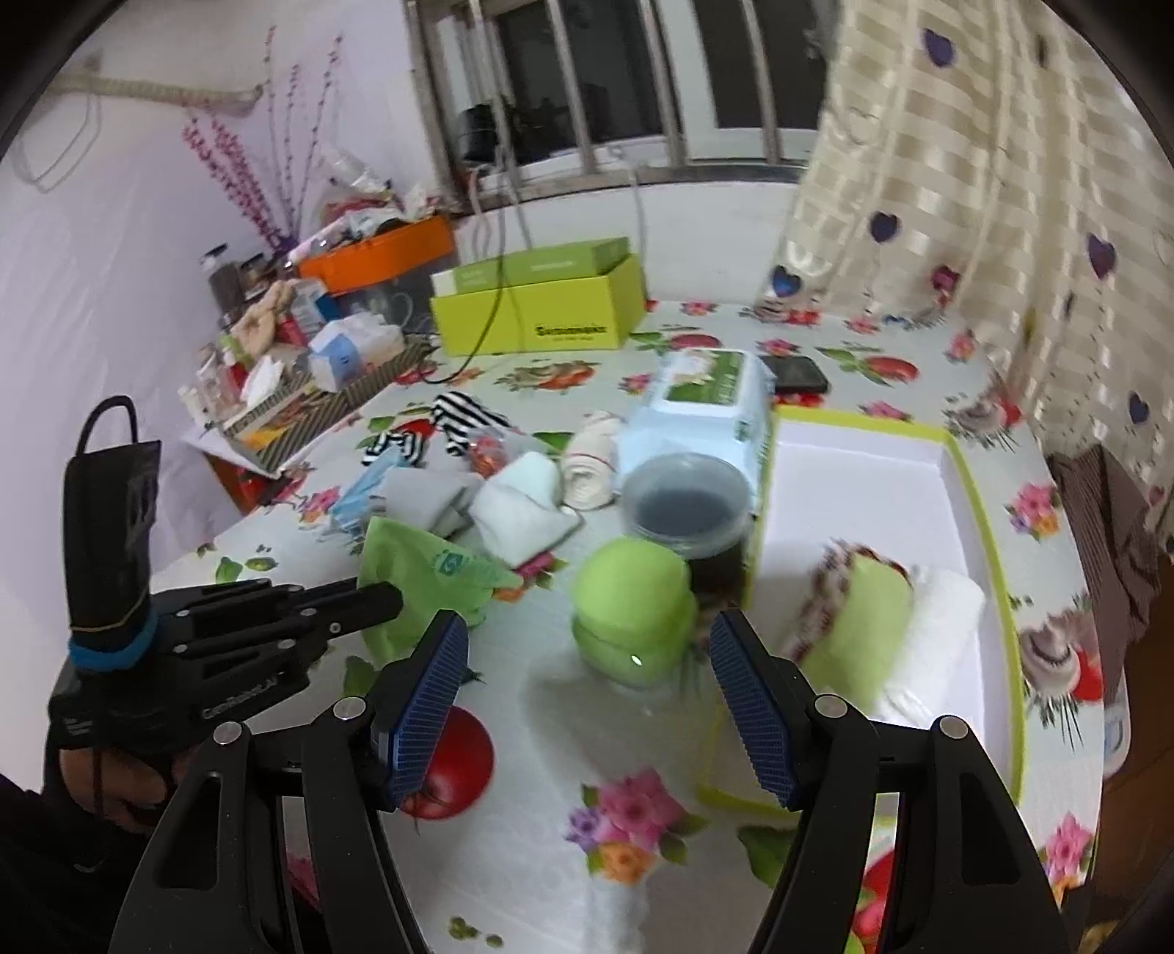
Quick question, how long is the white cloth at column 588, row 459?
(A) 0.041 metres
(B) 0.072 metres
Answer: B
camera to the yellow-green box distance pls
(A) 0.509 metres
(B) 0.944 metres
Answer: A
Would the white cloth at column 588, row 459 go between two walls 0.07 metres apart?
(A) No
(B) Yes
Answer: B
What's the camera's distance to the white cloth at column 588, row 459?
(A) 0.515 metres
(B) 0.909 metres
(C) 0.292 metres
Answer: C
